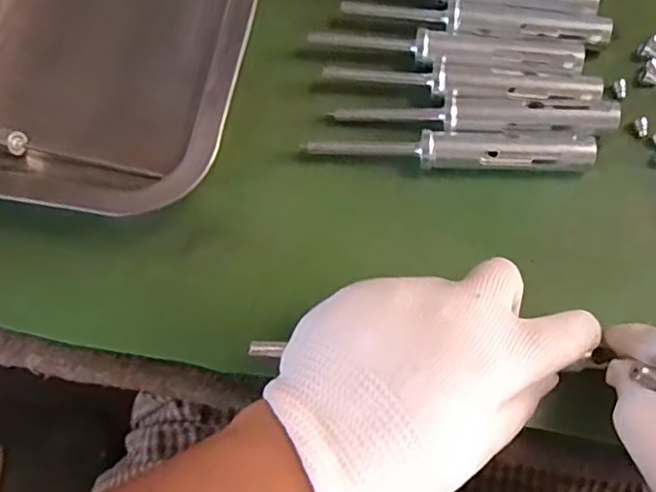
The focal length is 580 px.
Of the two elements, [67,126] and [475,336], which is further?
[67,126]

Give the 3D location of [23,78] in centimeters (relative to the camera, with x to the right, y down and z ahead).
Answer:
(-15.8, -8.9, 35.8)

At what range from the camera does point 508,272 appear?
233mm

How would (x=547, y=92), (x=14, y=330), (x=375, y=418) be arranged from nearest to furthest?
(x=375, y=418)
(x=547, y=92)
(x=14, y=330)

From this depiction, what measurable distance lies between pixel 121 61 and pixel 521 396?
0.901 feet

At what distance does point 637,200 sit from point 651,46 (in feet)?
0.29

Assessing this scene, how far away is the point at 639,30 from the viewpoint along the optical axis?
0.985 feet

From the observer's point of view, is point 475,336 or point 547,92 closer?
point 475,336

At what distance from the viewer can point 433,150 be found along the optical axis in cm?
28.6

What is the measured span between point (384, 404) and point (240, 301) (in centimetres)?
12.4

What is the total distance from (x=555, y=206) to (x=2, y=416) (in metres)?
1.03

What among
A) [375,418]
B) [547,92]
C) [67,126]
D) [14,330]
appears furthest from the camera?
[67,126]

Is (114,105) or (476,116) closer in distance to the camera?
(476,116)

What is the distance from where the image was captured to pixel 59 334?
1.020ft

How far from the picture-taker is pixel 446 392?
195mm

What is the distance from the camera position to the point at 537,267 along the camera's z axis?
0.28 meters

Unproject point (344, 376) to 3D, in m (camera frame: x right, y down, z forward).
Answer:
(0.007, 0.046, 0.206)

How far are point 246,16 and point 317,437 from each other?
20.7 centimetres

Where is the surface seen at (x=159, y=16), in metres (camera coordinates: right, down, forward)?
(-0.087, -0.124, 0.349)

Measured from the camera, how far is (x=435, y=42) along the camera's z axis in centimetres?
30.3

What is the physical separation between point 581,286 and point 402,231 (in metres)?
0.10

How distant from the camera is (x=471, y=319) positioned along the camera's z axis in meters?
0.21

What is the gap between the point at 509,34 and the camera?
0.30 m
